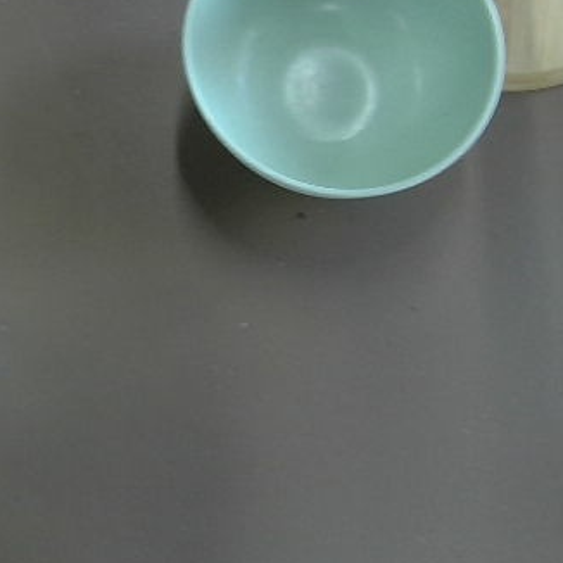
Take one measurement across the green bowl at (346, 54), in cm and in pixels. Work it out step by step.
Real size ≈ 13.5 cm
Edge pixels: (183, 50), (503, 50)
Size in the image = 503 − 183 = 320 px
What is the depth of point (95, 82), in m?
0.401
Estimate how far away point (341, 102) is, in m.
0.383
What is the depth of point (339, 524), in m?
0.344
